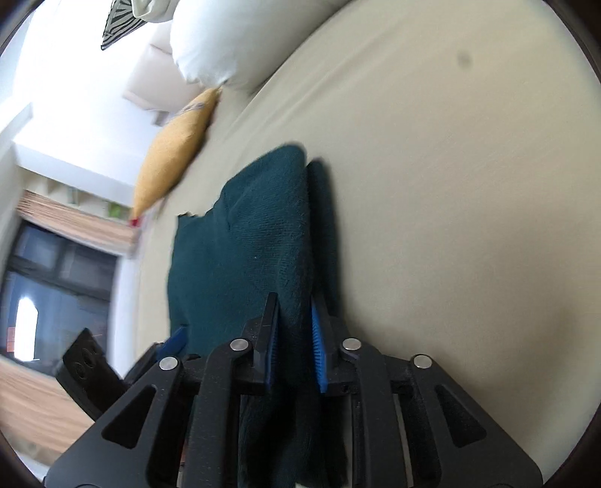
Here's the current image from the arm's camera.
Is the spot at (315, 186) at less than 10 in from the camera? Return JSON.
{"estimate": true}

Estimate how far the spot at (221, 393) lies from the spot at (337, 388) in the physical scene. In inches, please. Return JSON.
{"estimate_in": 1.4}

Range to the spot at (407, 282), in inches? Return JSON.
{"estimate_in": 3.8}

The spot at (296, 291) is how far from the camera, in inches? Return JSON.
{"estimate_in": 4.5}

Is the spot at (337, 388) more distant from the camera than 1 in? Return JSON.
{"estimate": true}

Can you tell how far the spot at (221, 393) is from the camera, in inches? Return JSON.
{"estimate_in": 2.1}

